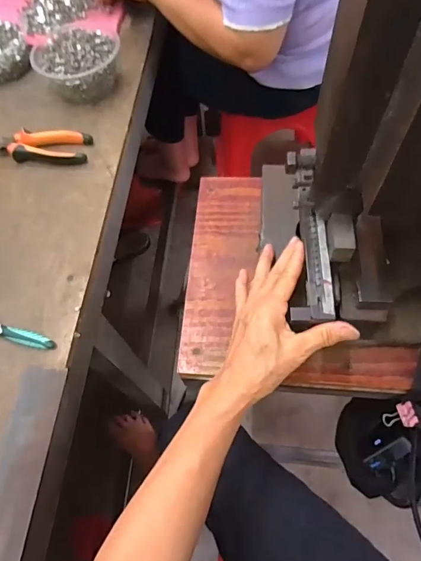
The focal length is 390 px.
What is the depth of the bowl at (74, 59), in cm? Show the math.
Edge pixels: (30, 63), (117, 63)
Real size ≈ 14.0 cm
Apparent size = 117 − 30 = 87 px
Depth = focal length × real size ÷ apparent size = 390 × 14.0 ÷ 87 = 62.8 cm
